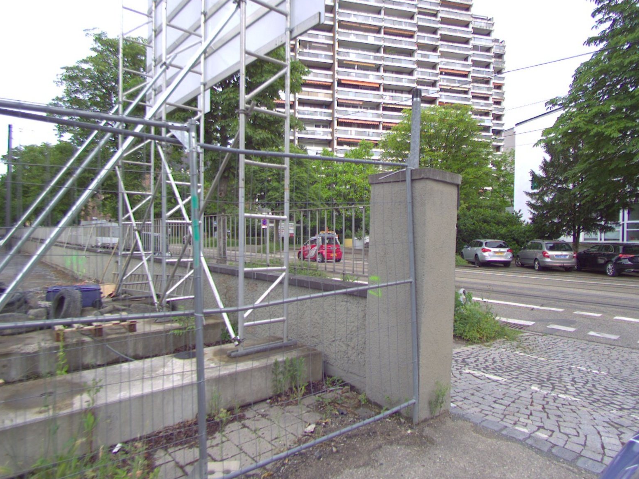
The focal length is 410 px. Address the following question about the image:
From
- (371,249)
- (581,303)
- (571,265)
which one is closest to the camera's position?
(371,249)

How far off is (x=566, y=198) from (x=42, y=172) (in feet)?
98.0

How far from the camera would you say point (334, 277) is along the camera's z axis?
437 cm

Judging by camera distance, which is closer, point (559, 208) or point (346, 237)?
point (346, 237)

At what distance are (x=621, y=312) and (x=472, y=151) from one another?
17.2 m

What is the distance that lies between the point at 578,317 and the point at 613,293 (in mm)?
4412

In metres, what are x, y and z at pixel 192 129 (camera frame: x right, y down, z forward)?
(-0.68, -0.57, 2.17)

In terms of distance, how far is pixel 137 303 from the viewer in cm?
625

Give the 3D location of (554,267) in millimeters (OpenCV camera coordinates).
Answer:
(12182, 1417, 21430)

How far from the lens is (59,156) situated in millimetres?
21140

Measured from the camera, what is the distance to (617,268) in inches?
692

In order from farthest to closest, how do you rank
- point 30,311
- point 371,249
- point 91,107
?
point 30,311 → point 371,249 → point 91,107

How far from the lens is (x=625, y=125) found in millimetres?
17246

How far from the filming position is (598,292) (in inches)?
470

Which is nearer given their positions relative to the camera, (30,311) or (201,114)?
(201,114)

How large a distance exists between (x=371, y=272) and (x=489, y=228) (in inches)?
1087

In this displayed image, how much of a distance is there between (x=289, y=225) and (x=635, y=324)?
755 cm

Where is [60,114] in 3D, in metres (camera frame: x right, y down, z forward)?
(-1.18, -0.55, 1.85)

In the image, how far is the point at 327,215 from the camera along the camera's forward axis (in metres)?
4.32

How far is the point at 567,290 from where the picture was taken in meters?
12.3

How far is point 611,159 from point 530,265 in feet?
20.8

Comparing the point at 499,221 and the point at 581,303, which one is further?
the point at 499,221

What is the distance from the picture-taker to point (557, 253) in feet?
64.1
